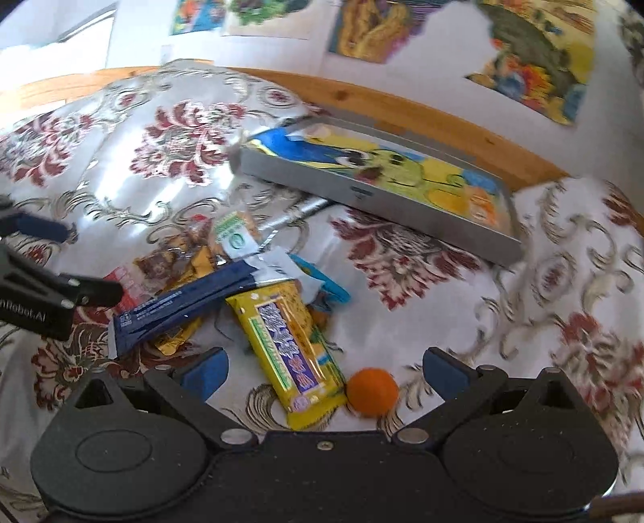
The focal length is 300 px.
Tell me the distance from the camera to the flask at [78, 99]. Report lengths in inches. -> I can't tell, because I don't see any flask.
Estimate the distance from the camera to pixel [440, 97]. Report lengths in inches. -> 18.6 inches
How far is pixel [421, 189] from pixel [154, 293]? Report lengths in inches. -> 14.0 inches
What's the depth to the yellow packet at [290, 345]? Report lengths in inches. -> 8.2 inches
